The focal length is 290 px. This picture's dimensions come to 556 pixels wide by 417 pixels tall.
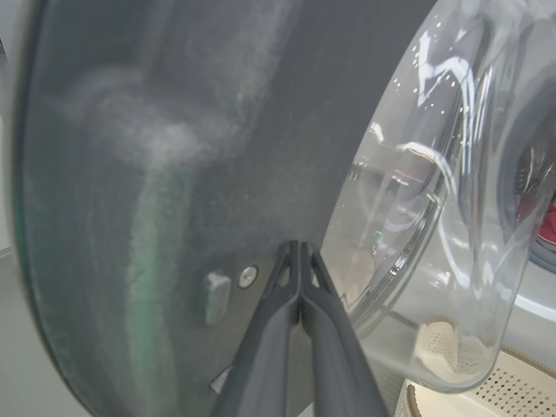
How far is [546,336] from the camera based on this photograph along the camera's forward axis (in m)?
0.380

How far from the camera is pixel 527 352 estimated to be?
16.03 inches

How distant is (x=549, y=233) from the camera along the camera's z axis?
365 millimetres

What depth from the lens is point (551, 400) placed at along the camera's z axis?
37.7 cm

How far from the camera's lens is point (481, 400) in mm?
448

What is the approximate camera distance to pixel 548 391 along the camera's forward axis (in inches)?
14.89

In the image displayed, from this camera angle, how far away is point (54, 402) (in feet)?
1.481
